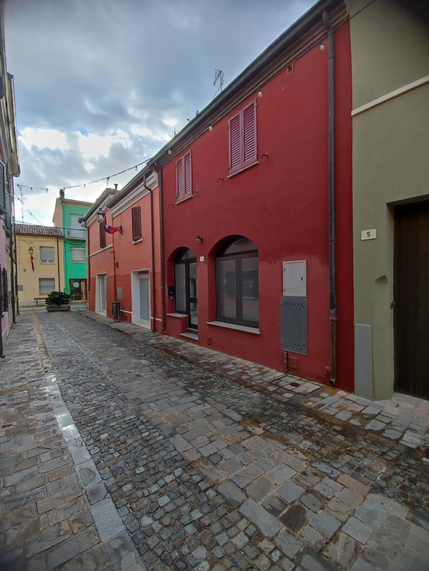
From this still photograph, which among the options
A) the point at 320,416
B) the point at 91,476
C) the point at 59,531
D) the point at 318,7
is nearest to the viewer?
the point at 59,531

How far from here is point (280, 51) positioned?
4520 mm

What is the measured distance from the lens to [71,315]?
1442 centimetres

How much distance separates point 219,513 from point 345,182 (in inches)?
158

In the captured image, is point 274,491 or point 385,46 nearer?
point 274,491

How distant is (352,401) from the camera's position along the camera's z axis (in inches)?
141

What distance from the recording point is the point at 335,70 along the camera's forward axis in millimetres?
3898

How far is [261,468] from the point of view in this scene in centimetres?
237

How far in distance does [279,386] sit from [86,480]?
2811 mm

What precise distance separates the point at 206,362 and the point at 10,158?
11.3m

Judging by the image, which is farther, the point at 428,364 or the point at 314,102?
the point at 314,102

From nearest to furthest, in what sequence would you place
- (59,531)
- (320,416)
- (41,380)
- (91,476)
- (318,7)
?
(59,531) < (91,476) < (320,416) < (318,7) < (41,380)

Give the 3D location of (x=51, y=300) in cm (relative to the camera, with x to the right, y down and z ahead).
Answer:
(-963, 91, 1619)

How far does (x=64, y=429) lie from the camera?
3117 millimetres

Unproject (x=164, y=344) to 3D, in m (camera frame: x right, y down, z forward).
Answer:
(-1.33, 1.58, 7.29)

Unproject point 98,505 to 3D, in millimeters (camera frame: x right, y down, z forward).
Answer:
(-848, 1614, 2014)

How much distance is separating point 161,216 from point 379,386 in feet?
23.1

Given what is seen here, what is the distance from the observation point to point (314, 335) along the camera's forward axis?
431 cm

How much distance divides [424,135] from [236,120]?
3.58m

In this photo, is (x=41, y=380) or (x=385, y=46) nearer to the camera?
(x=385, y=46)

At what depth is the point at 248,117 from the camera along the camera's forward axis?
17.5 feet

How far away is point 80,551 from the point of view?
1.67 metres

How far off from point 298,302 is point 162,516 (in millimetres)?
3407
